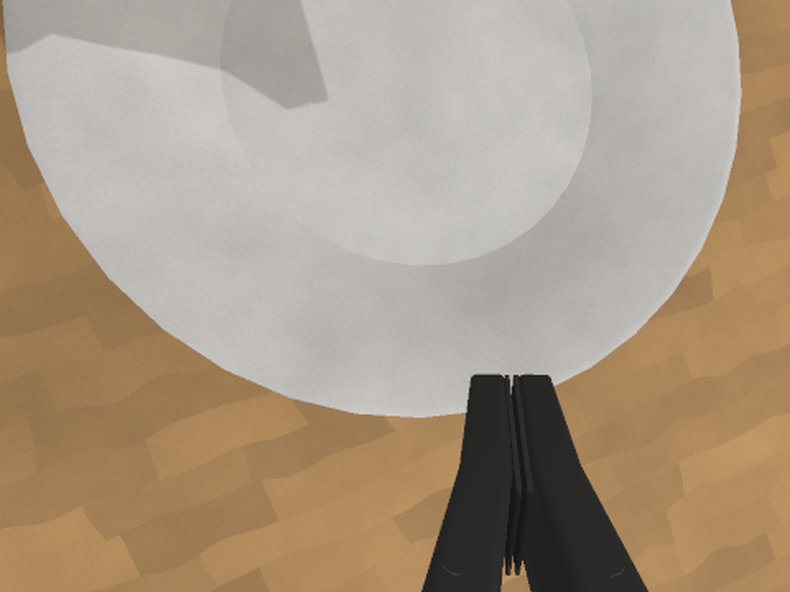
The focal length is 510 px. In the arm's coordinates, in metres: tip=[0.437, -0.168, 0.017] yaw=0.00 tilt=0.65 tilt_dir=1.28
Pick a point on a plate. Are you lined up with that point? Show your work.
Plate: pixel (384, 176)
Going straight down, the gripper lands at: (443, 370)
Error right in the picture ~ -0.019 m
Error up in the picture ~ 0.065 m
Picture right, in the arm's axes = (cos(yaw), sin(yaw)) = (cos(0.00), sin(0.00)) = (1.000, 0.000)
Picture up, in the arm's axes = (-sin(yaw), cos(yaw)) = (0.000, 1.000)
Move = error right * picture right + error up * picture up = -0.019 * (1.000, 0.000) + 0.065 * (0.000, 1.000) = (-0.019, 0.065) m
New position = tip + move = (0.437, -0.168) + (-0.019, 0.065) = (0.418, -0.103) m
Distance to move = sqrt((-0.019)**2 + 0.065**2) = 0.068 m
Lined up (within 0.02 m)? 0.068 >= 0.02, so no
